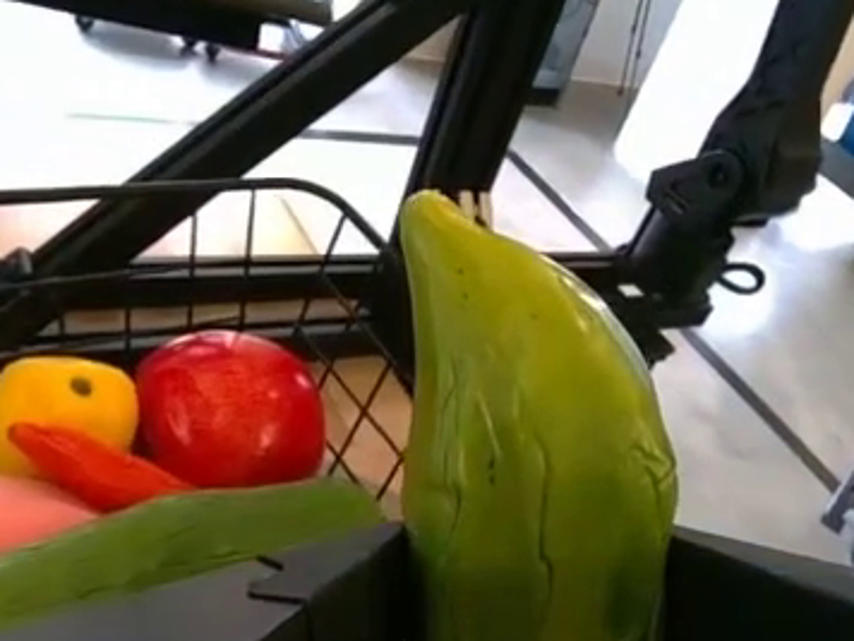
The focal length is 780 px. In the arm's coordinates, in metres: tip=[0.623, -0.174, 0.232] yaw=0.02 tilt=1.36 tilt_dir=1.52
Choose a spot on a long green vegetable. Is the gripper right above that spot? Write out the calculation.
Long green vegetable: pixel (526, 466)
Where the gripper would land: (534, 562)
Error right in the image ≈ -0.008 m
Error up in the image ≈ -0.005 m, ignoring height (the point only appears above the landing spot because of the viewpoint)
Image right, in the arm's axes = (cos(yaw), sin(yaw)) = (cos(0.02), sin(0.02)) = (1.000, 0.020)
Image up, in the arm's axes = (-sin(yaw), cos(yaw)) = (-0.020, 1.000)
Move = error right × image right + error up × image up = -0.008 × (1.000, 0.020) + (-0.005) × (-0.020, 1.000) = (-0.008, -0.005) m
Goal = tip + move = (0.623, -0.174) + (-0.008, -0.005) = (0.615, -0.179) m
Length of the move = √((-0.008)² + (-0.005)²) = 0.009 m
Lined up (within 0.02 m)? 0.009 < 0.02, so yes
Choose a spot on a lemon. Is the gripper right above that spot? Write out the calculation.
Lemon: pixel (61, 399)
Where the gripper would land: (534, 562)
Error right in the image ≈ -0.120 m
Error up in the image ≈ 0.141 m
Image right, in the arm's axes = (cos(yaw), sin(yaw)) = (cos(0.02), sin(0.02)) = (1.000, 0.020)
Image up, in the arm's axes = (-sin(yaw), cos(yaw)) = (-0.020, 1.000)
Move = error right × image right + error up × image up = -0.120 × (1.000, 0.020) + 0.141 × (-0.020, 1.000) = (-0.123, 0.139) m
Goal = tip + move = (0.623, -0.174) + (-0.123, 0.139) = (0.500, -0.035) m
Length of the move = √((-0.123)² + 0.139²) = 0.186 m
Lined up (within 0.02 m)? 0.186 ≥ 0.02, so no
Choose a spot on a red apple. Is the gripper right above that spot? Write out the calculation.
Red apple: pixel (229, 406)
Where the gripper would land: (534, 562)
Error right in the image ≈ -0.070 m
Error up in the image ≈ 0.162 m
Image right, in the arm's axes = (cos(yaw), sin(yaw)) = (cos(0.02), sin(0.02)) = (1.000, 0.020)
Image up, in the arm's axes = (-sin(yaw), cos(yaw)) = (-0.020, 1.000)
Move = error right × image right + error up × image up = -0.070 × (1.000, 0.020) + 0.162 × (-0.020, 1.000) = (-0.073, 0.161) m
Goal = tip + move = (0.623, -0.174) + (-0.073, 0.161) = (0.550, -0.013) m
Length of the move = √((-0.073)² + 0.161²) = 0.177 m
Lined up (within 0.02 m)? 0.177 ≥ 0.02, so no
